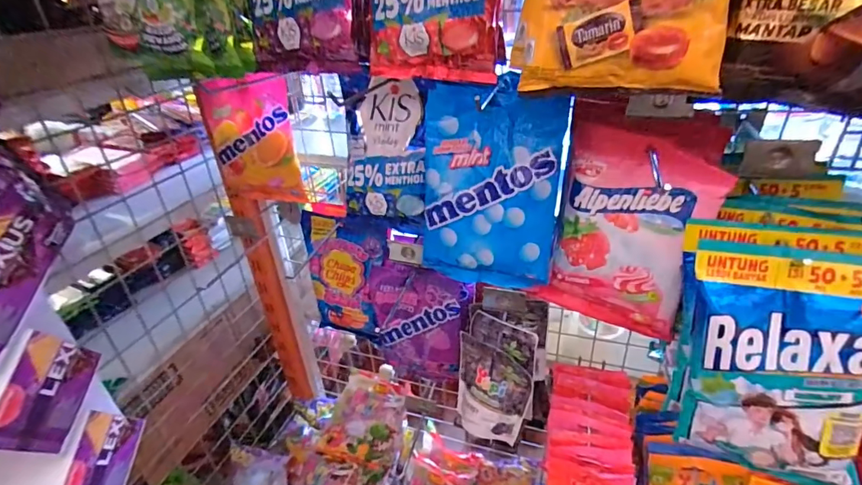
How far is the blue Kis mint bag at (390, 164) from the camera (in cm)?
52.2
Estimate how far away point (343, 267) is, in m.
0.658
